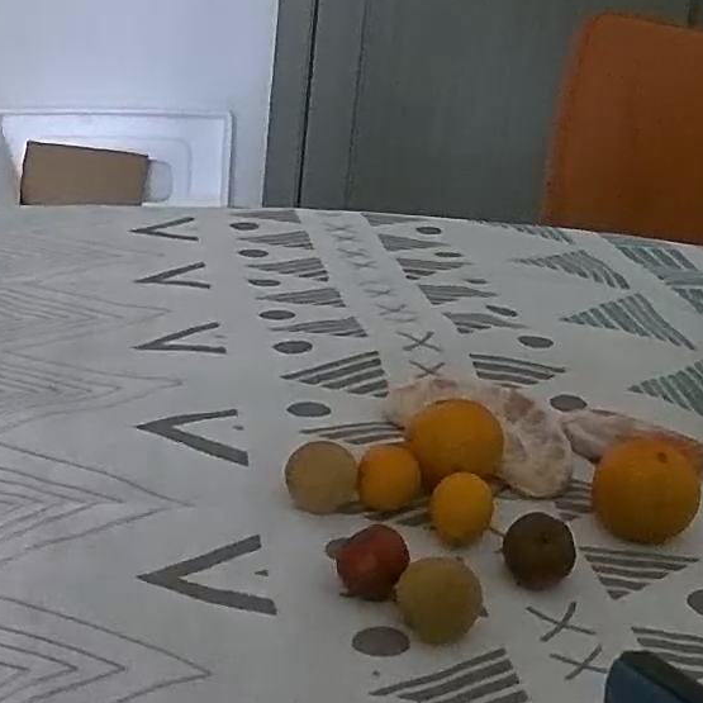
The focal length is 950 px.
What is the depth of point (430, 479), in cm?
36.4
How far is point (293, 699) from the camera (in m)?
0.272
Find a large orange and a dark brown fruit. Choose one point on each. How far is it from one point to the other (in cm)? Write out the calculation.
Large orange: at (645, 489), depth ~ 34.2 cm
Dark brown fruit: at (538, 547), depth ~ 32.2 cm
Difference in the image plane ~ 5.1 cm
Depth difference = 34.2 - 32.2 = 2.0 cm
Total distance = sqrt(difference in the image plane**2 + depth difference**2) = sqrt(5.1**2 + 2.0**2) = 5.5 cm
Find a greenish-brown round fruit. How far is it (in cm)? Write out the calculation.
Pixel: (438, 599)
Edge pixels: (425, 558), (453, 642)
Size in pixels = sqrt((453 - 425)**2 + (642 - 558)**2) = 89 px
Real size ~ 2.9 cm
Depth = focal length * real size / size in pixels = 950 * 2.9 / 89 = 31.0 cm
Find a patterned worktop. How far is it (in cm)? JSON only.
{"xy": [55, 503], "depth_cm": 34.1}
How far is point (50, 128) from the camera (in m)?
1.751
